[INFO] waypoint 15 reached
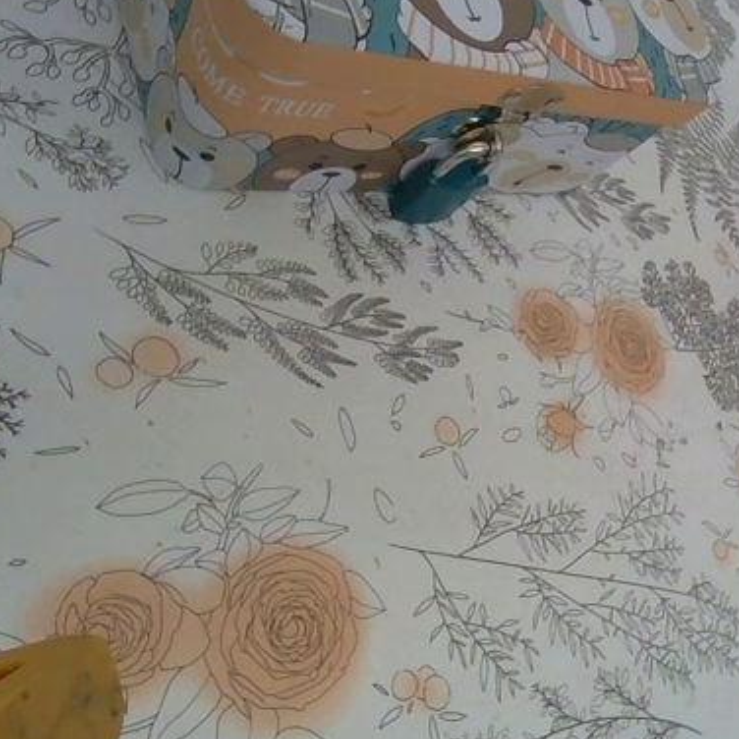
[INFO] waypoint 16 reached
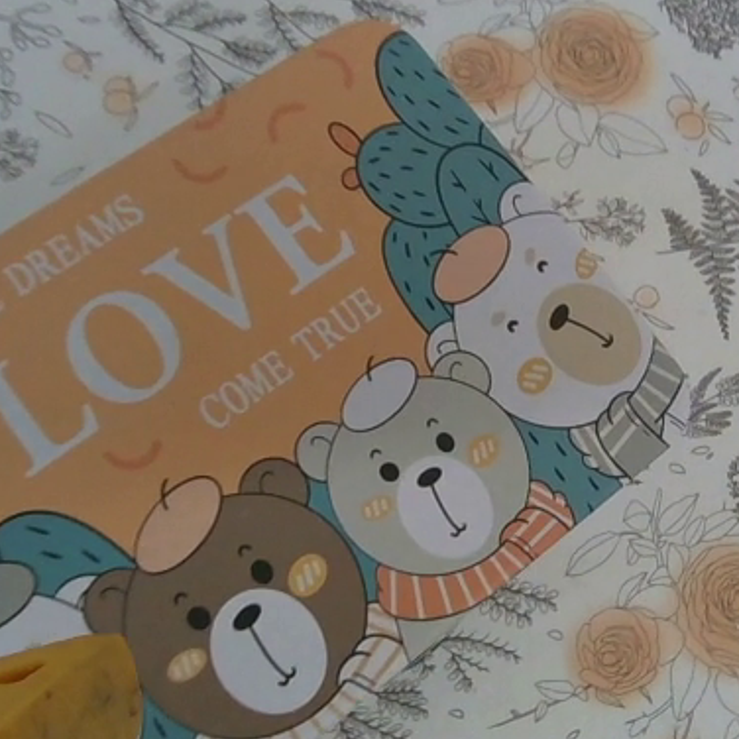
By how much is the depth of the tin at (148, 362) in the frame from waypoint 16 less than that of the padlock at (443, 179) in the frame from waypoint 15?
7.4 centimetres
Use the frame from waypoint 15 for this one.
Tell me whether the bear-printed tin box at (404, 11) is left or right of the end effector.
left
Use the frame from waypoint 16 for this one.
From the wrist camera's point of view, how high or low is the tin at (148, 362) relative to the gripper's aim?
up: 0.3 centimetres
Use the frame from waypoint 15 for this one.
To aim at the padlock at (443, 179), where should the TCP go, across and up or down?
left: 1.3 centimetres; up: 2.5 centimetres
